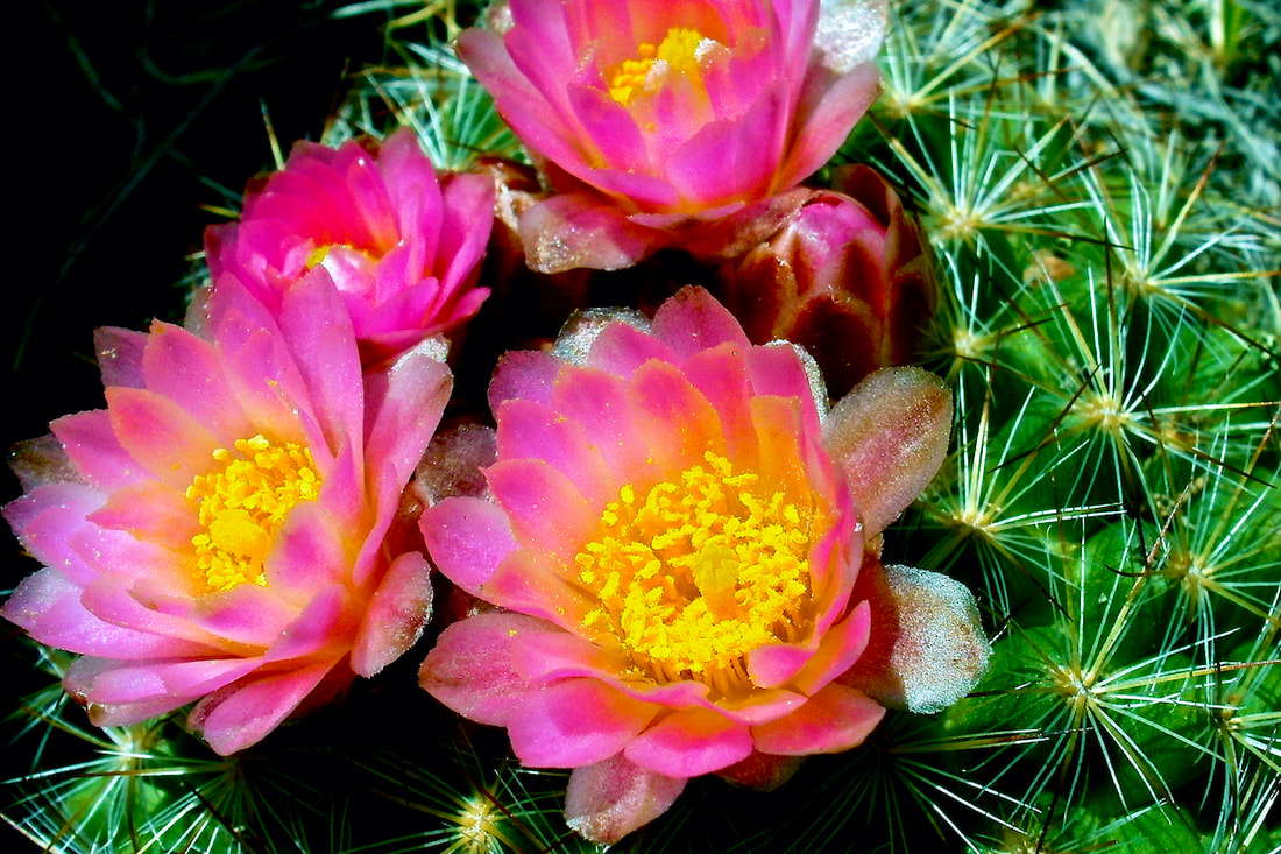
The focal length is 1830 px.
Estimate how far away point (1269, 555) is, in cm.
13.1
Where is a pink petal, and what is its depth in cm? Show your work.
Pixel: (153, 678)
Edge pixels: (68, 686), (257, 665)
Size in pixels = √((257 − 68)² + (686 − 665)²) = 190 px
Real size ≈ 1.2 cm
Depth = focal length × real size / size in pixels = 1830 × 1.2 / 190 = 11.6 cm
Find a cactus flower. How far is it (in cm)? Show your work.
Pixel: (678, 557)
Edge pixels: (524, 761), (816, 376)
Size in pixels = √((816 − 524)² + (761 − 376)²) = 483 px
Real size ≈ 3.1 cm
Depth = focal length × real size / size in pixels = 1830 × 3.1 / 483 = 11.7 cm
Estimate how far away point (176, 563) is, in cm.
12.4
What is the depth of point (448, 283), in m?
0.128
